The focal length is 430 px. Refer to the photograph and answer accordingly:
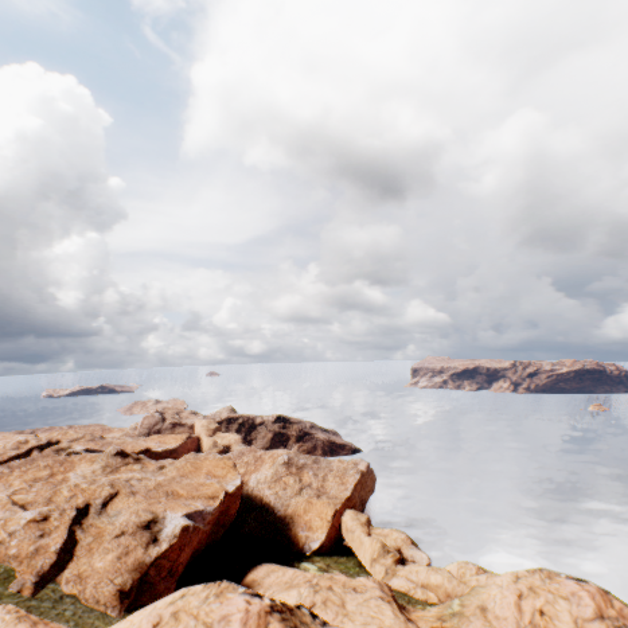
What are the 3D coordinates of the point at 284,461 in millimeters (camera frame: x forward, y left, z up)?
(70166, 5308, -25231)

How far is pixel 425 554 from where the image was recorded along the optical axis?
166ft

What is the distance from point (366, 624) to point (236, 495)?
939 inches

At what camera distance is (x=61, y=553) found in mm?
34383

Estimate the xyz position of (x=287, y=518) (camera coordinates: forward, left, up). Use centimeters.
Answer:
(5774, 401, -2860)

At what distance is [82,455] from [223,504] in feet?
98.4

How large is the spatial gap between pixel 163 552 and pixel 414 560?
2999 centimetres

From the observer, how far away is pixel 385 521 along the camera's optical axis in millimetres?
65828

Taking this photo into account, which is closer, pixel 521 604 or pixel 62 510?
pixel 521 604

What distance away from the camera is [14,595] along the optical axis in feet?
95.0

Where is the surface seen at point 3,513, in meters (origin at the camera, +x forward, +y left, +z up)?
(40.01, 31.48, -20.47)

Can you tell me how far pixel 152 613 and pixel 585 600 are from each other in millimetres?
29621

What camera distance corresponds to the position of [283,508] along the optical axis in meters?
60.1

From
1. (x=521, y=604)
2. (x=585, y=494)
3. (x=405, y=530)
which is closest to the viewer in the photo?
(x=521, y=604)

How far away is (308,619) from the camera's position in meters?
24.4

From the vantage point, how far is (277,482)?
2681 inches

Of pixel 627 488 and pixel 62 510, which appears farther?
pixel 627 488

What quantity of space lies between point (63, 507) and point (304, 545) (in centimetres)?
2857

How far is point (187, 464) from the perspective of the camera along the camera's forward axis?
55229 mm

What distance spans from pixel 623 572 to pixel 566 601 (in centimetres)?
2993

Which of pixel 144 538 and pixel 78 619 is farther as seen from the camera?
pixel 144 538

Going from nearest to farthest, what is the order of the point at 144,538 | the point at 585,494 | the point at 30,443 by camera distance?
the point at 144,538, the point at 30,443, the point at 585,494

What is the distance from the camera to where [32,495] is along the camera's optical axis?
154 ft
